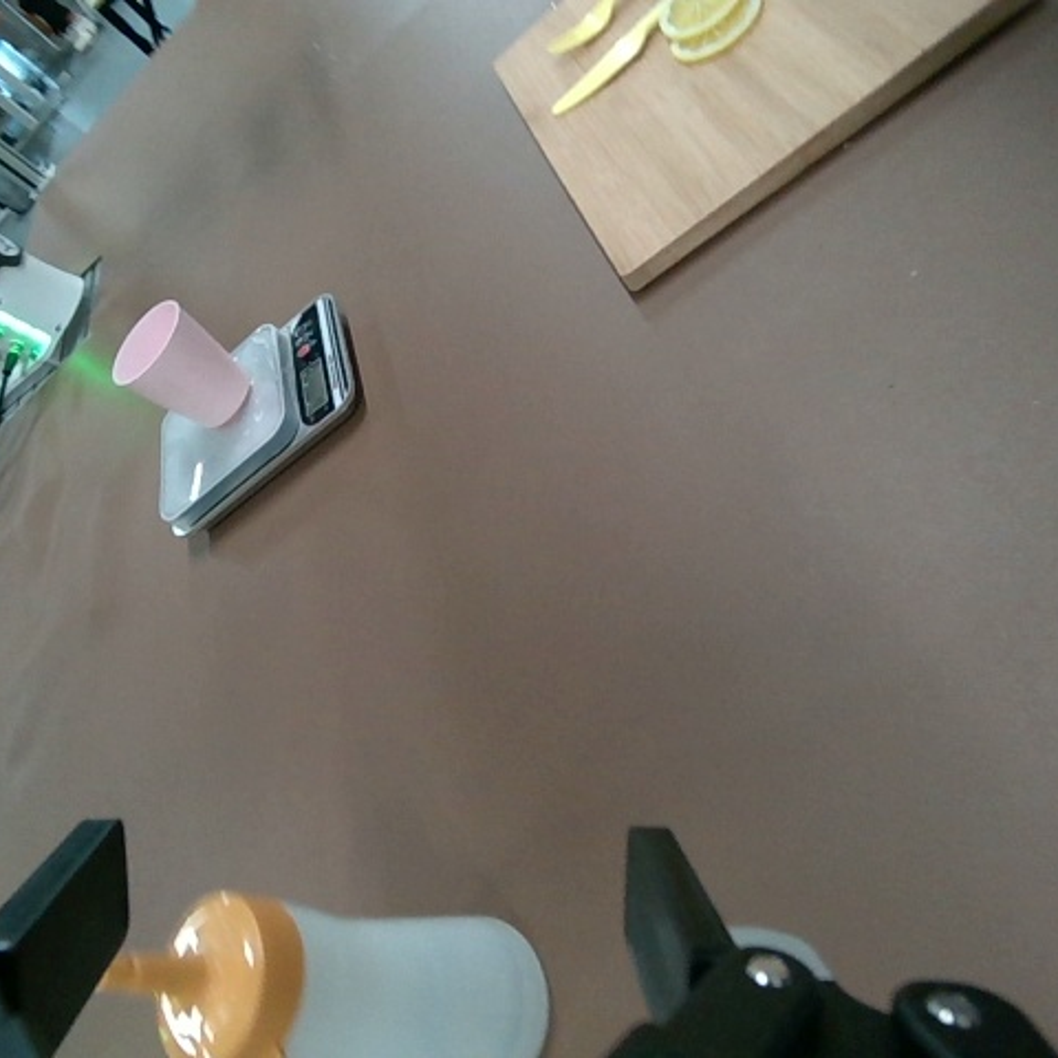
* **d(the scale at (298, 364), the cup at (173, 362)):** 10 centimetres
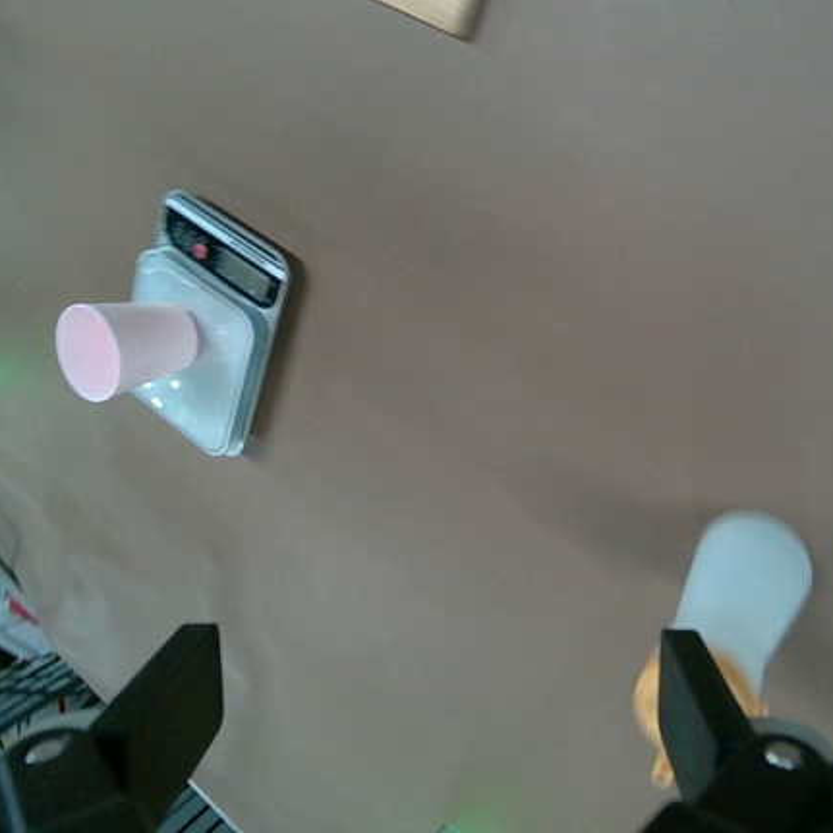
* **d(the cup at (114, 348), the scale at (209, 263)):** 11 centimetres
